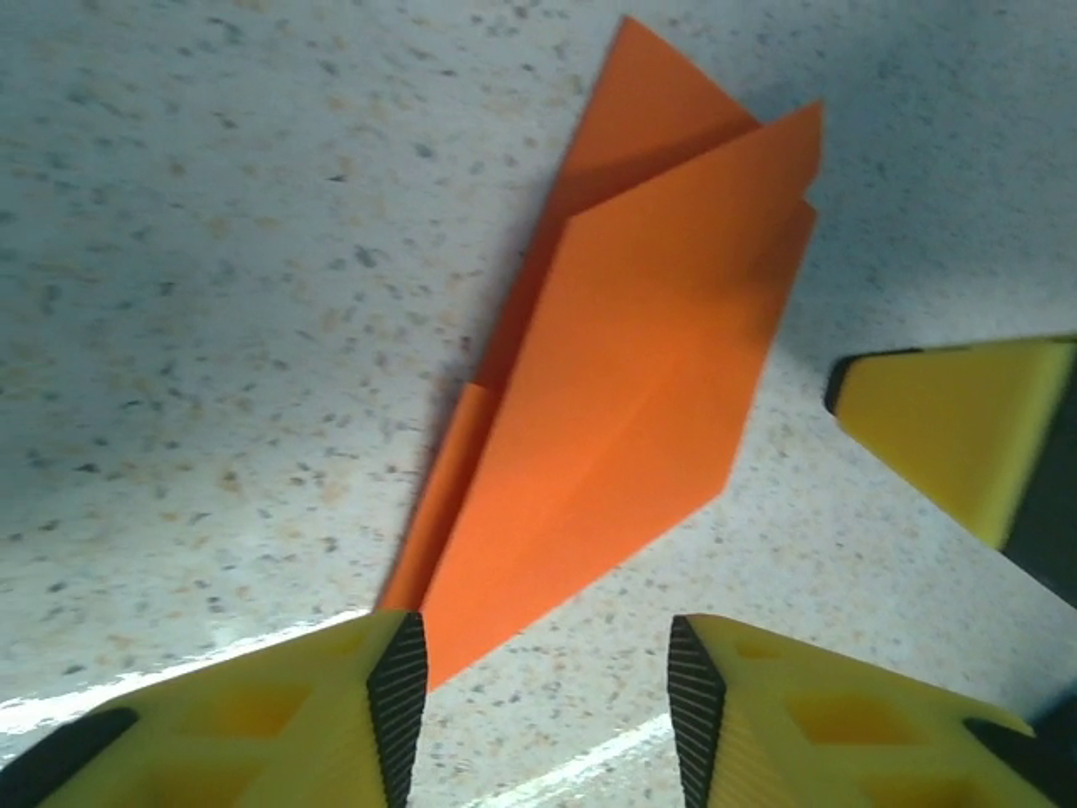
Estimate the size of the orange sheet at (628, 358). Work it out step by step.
Actual size ≈ 16.1 cm
Edge pixels: (506, 641), (738, 105)
Size in the image = √((738 - 506)² + (641 - 105)²) = 584 px
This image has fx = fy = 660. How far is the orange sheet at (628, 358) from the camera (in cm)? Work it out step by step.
Depth = focal length × actual size / size in the image = 660 × 16.1 / 584 = 18.2 cm
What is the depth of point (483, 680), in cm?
16.6
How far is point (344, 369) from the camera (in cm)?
13.6
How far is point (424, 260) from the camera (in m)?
0.143
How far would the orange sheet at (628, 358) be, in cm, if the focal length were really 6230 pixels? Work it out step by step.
Depth = focal length × actual size / size in the image = 6230 × 16.1 / 584 = 171.8 cm
